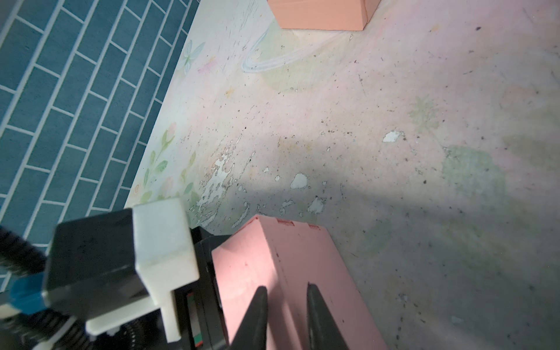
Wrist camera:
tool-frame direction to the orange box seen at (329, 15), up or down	up
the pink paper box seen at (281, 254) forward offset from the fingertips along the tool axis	1.9 cm
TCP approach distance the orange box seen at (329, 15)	24.0 cm
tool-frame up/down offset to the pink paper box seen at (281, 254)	0.6 cm up
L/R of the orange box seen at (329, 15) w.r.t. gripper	right
